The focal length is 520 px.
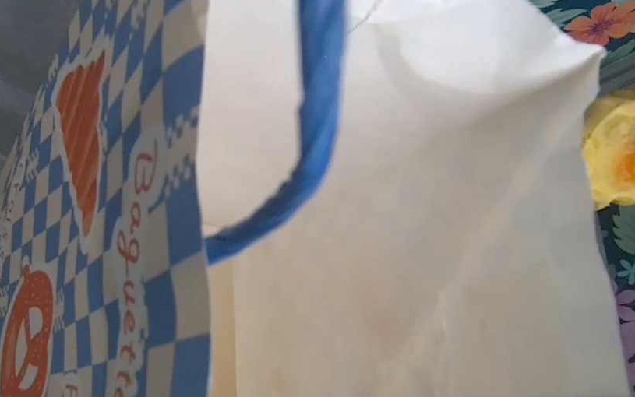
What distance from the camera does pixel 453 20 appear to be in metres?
0.20

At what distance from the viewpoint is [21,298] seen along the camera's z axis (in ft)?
0.45

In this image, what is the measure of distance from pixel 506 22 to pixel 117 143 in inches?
6.17

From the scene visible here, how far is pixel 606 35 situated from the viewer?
875 mm

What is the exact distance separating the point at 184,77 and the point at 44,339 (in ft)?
0.25

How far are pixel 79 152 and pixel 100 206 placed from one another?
0.02m

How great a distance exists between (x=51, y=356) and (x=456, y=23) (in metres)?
0.16

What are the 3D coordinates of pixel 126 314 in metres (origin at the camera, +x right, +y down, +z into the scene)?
(-0.031, 0.018, 0.080)

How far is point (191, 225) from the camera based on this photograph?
72mm

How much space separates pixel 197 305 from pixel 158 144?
0.03 m

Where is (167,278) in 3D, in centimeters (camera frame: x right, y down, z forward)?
(-2.2, 1.1, 7.4)

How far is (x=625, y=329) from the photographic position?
85.9 centimetres

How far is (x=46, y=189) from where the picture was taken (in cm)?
13.5

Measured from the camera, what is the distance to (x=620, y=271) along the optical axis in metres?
0.88

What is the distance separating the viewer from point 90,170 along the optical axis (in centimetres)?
10.6

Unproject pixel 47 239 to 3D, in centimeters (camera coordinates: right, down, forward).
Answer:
(-7.1, 1.0, 12.7)

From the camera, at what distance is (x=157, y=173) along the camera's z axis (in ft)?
0.27
